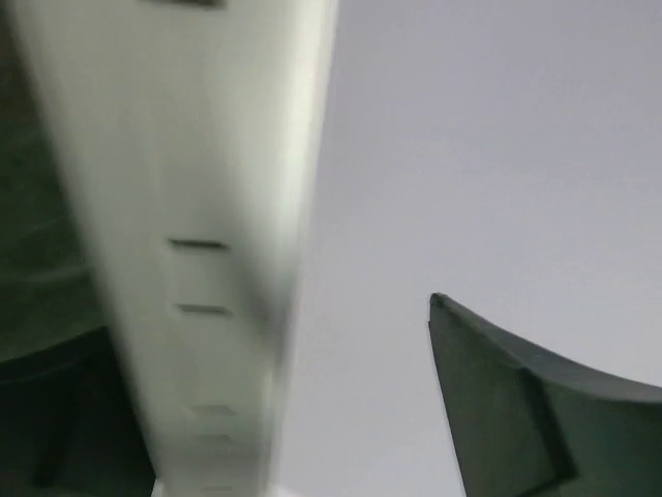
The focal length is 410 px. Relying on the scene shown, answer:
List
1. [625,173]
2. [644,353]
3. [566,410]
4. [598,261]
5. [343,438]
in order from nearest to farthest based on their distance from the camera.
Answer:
[566,410], [625,173], [598,261], [644,353], [343,438]

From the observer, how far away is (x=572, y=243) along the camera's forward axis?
0.180 metres

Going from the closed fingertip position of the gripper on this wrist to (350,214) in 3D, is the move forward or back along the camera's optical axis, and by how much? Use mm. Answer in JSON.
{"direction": "forward", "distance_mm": 78}

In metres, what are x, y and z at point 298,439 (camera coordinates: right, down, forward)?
(-0.042, 0.257, 0.550)

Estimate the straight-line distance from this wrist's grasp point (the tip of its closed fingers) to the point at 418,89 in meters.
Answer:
0.095

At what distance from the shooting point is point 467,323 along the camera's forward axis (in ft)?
0.359

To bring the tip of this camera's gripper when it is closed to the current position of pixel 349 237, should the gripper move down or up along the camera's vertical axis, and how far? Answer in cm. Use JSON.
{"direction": "up", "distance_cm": 2.6}

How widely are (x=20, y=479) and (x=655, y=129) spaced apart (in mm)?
196

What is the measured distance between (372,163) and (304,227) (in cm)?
7.1

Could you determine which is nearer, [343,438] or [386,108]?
[386,108]

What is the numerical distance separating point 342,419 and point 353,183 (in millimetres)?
308

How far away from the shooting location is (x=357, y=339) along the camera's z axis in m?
0.312

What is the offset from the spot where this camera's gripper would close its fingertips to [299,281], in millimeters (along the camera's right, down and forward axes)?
(-16, 4, 143)

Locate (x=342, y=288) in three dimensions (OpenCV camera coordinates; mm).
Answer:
(9, 25, 276)

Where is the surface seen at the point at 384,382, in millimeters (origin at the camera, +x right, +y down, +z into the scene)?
(46, 110, 340)

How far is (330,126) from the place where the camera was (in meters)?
0.195

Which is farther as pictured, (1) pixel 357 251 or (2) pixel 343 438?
(2) pixel 343 438

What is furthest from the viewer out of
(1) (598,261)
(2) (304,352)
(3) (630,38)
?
(2) (304,352)

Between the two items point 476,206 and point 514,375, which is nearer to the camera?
point 514,375

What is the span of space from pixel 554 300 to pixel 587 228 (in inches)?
1.91

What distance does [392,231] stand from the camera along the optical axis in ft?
0.730

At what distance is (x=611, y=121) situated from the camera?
0.142 metres

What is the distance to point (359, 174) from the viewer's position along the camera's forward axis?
20.7 centimetres

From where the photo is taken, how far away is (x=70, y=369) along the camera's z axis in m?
0.077

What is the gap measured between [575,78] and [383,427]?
0.354 m

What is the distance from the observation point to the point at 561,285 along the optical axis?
0.648ft

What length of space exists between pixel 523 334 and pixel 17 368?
233mm
